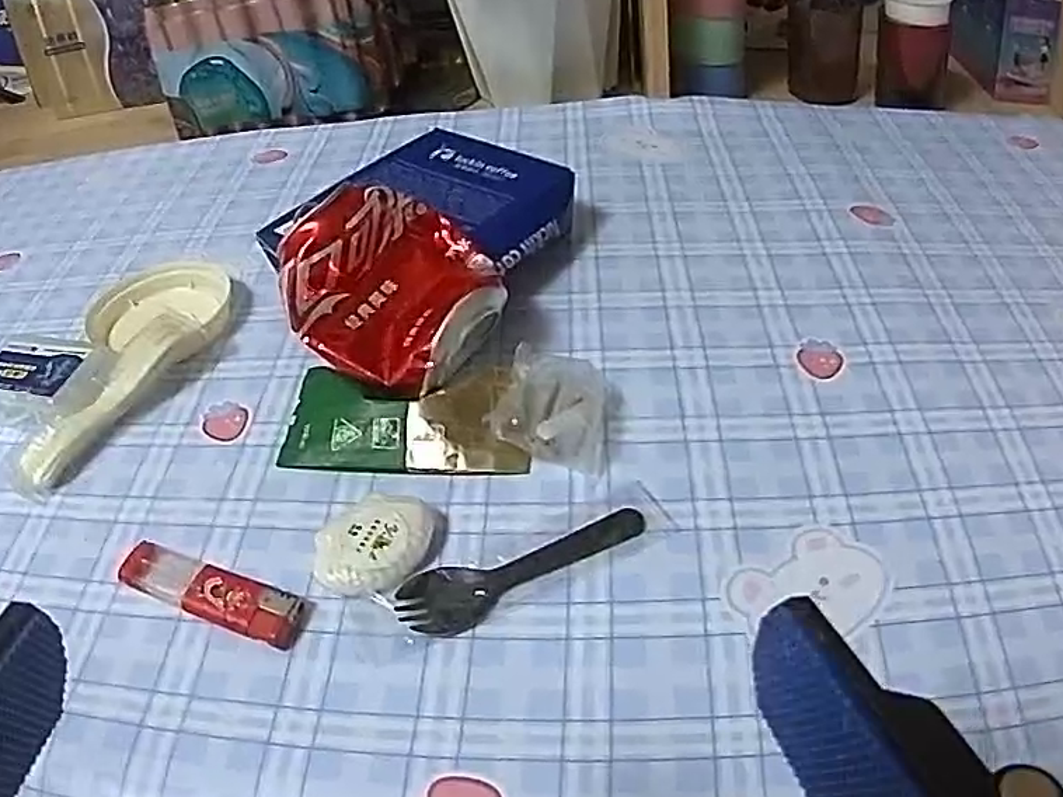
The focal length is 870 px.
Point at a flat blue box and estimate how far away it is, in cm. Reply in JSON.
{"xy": [483, 183], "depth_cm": 49.6}
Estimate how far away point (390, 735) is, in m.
0.283
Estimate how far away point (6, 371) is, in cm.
44.6
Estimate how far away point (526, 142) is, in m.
0.629
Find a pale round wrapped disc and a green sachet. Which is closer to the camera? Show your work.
Pale round wrapped disc: pixel (377, 547), depth: about 33.4 cm
Green sachet: pixel (349, 428), depth: about 38.6 cm
Compare the depths: 33.4 < 38.6
Answer: pale round wrapped disc
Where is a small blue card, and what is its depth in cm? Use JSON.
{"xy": [27, 365], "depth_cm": 44.6}
